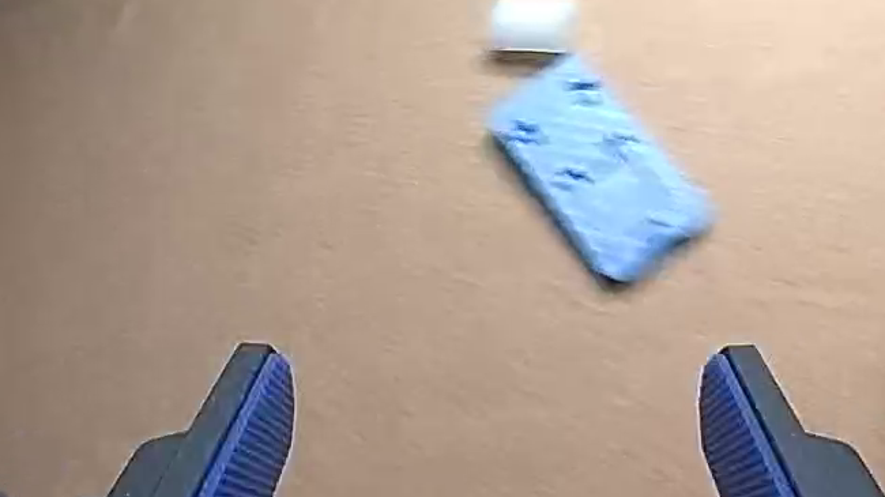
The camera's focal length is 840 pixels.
Would taping a card over the left half of the image leave the pack mostly uncovered? yes
If the two vertical halves of the frame changed places, would the pack be found to the left of the centre line? yes
